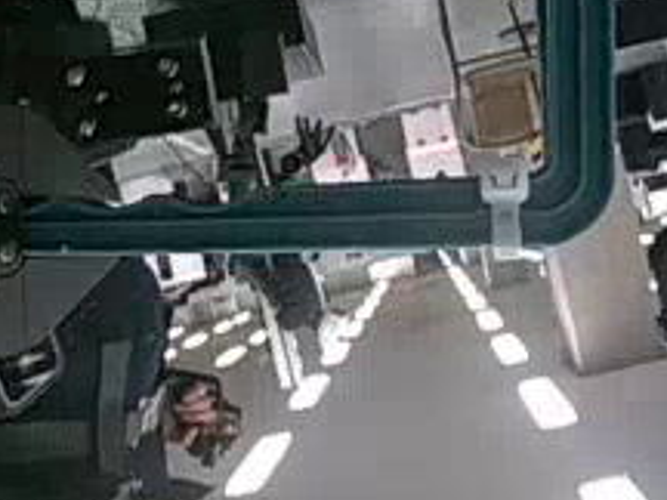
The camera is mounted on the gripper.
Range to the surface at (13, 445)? ~98.2 cm
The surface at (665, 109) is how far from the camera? ~149.6 cm
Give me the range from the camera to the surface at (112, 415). ~98.7 cm
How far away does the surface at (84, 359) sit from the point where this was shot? ~99.5 cm
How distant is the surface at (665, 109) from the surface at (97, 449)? ~136.6 cm
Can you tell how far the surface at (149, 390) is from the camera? ~104.6 cm
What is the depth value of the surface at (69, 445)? ~98.6 cm
